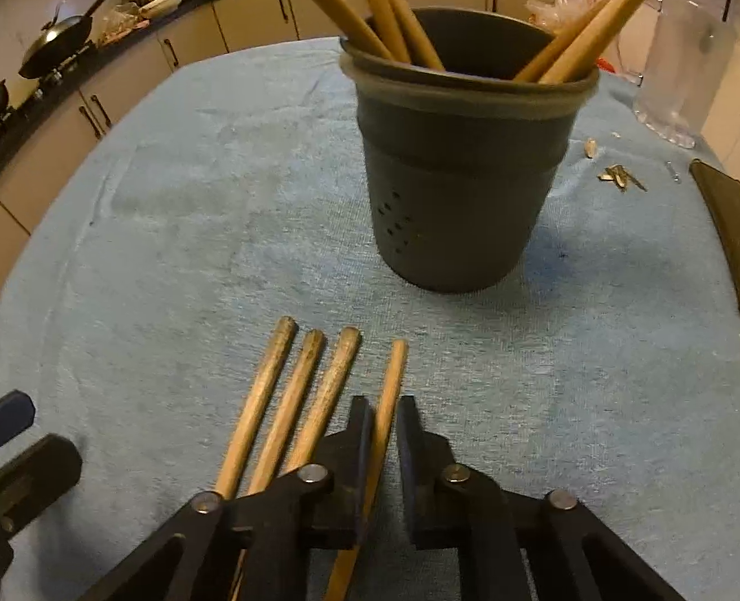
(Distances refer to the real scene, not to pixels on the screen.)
Straight-line distance, the spot at pixel x=240, y=210 to the spot at pixel x=642, y=153?
About 306 mm apart.

How much distance separates the camera from the spot at pixel x=607, y=190?
It's about 179 mm away.

Compared with the spot at pixel x=139, y=492, is the spot at pixel x=642, y=153 closer to the camera?
no

Compute the norm of the vector from the spot at pixel x=526, y=134 to the spot at pixel x=263, y=295.
They're about 131 mm apart.

i need the depth for the spot at pixel x=263, y=295
The spot at pixel x=263, y=295 sits about 162 mm away.

